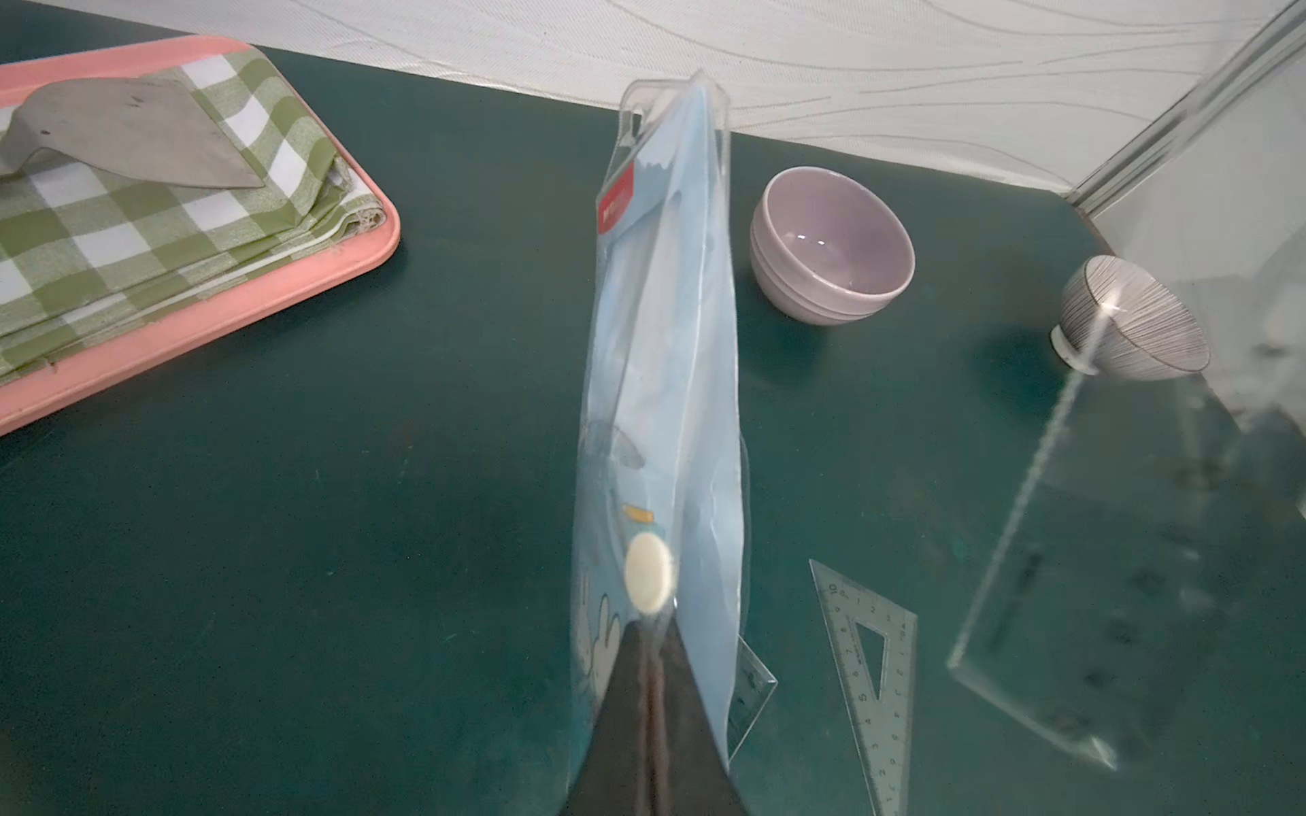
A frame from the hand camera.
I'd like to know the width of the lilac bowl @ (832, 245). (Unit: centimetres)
11.1
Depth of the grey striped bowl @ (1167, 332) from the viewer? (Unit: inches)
15.3
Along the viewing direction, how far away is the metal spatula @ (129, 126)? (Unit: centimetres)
24.9
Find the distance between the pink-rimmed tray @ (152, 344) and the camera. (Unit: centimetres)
21.7
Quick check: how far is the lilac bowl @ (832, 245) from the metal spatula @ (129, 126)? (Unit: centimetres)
43.6
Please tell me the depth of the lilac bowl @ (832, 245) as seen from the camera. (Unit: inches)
13.7
